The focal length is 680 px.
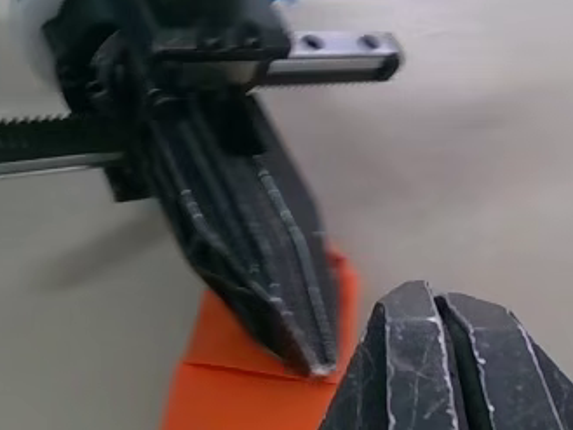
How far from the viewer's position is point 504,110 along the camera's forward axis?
23.1 centimetres

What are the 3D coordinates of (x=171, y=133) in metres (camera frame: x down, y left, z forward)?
(-0.019, 0.026, 0.168)

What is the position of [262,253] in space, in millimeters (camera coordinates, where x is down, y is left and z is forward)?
(8, 5, 152)

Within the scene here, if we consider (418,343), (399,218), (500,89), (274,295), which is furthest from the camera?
(500,89)

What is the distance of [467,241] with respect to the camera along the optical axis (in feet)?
0.620

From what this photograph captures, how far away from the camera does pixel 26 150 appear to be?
0.178m

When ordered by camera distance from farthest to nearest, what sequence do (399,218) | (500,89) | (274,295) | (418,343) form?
(500,89), (399,218), (274,295), (418,343)

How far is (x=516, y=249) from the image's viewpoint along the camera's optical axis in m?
0.185

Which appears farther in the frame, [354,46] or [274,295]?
[354,46]

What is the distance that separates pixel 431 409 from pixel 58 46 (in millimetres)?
157

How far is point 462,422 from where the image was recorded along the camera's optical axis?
0.212 ft

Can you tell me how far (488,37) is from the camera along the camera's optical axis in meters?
0.266

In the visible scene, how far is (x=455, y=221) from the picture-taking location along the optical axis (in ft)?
0.640

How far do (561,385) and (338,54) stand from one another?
147 mm

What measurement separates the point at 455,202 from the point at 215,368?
8.6 cm

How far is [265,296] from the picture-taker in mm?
149

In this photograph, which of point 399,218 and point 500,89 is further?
point 500,89

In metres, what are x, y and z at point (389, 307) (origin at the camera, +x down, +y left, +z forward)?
(0.011, -0.012, 0.081)

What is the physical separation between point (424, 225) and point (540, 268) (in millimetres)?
36

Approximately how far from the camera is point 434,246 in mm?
189

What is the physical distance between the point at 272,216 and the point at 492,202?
2.99 inches

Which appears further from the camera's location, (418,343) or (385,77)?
(385,77)

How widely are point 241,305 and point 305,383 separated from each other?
23 millimetres
